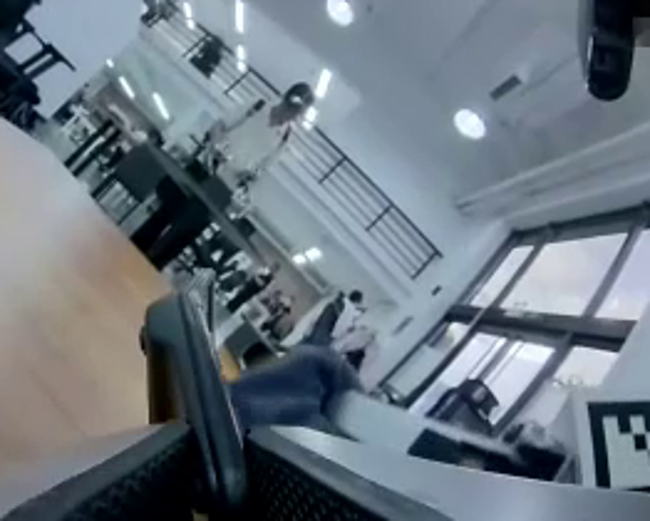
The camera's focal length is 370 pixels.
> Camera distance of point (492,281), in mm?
That's 6127 millimeters.
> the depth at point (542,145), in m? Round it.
Close to 5.57 meters.
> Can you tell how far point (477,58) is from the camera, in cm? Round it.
Point (477,58) sits about 531 centimeters away.
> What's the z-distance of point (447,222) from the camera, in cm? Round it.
732 centimeters from the camera.
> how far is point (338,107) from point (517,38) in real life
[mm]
It comes to 3310 millimeters.
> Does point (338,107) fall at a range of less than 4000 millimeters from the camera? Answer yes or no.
No
